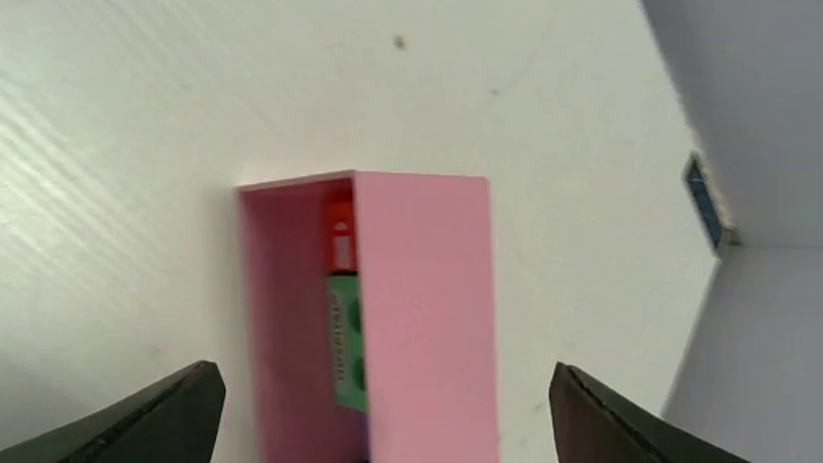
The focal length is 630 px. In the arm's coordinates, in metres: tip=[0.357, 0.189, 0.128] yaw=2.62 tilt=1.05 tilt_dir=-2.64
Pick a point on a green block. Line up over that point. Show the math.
Green block: at (341, 287)
Spot straight below the gripper: (185, 339)
Error right in the picture ≈ 0.059 m
Error up in the picture ≈ 0.019 m
Picture right, in the arm's axes = (cos(yaw), sin(yaw)) = (cos(2.62), sin(2.62)) = (-0.867, 0.498)
Picture up, in the arm's axes = (-sin(yaw), cos(yaw)) = (-0.498, -0.867)
Move = error right * picture right + error up * picture up = 0.059 * (-0.867, 0.498) + 0.019 * (-0.498, -0.867) = (-0.061, 0.013) m
Goal = tip + move = (0.357, 0.189) + (-0.061, 0.013) = (0.296, 0.202) m
Distance to move = sqrt((-0.061)^2 + 0.013^2) = 0.062 m
Lined up already (within 0.02 m)? 0.062 >= 0.02, so no
